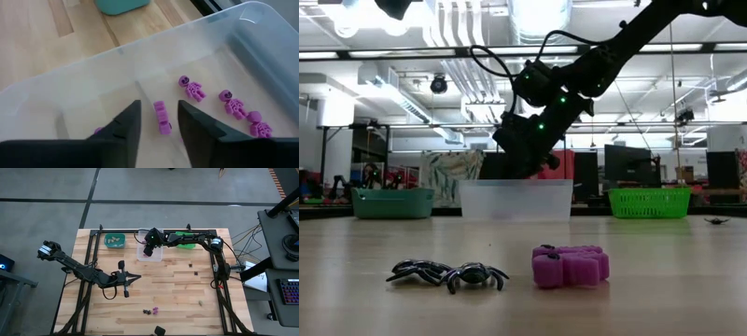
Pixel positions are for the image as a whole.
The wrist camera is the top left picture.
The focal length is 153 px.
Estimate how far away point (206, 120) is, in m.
0.07
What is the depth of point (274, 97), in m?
0.17
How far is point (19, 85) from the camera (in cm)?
11.4
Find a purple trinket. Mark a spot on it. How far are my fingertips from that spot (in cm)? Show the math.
Where the fingertips would meet: pixel (162, 109), depth ≈ 10.9 cm
Purple trinket: pixel (161, 118), depth ≈ 15.7 cm
Ahead = object depth - fingertip depth = 15.7 - 10.9 = 4.8 cm
Right of the fingertips ≈ 0.4 cm
Down from the fingertips ≈ 1.8 cm
Straight-line distance = sqrt(ahead^2 + right^2 + down^2) = sqrt(4.8^2 + 0.4^2 + 1.8^2) = 5.1 cm
